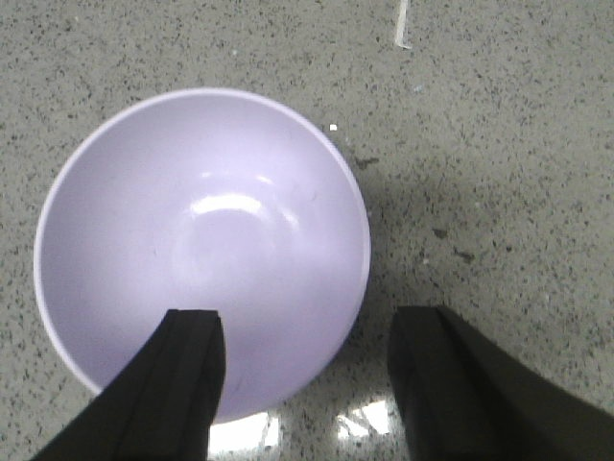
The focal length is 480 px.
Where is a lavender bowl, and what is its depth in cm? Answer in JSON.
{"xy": [200, 239], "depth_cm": 24.1}
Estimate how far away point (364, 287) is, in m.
0.188
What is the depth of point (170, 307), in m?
0.229
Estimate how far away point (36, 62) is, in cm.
27.3
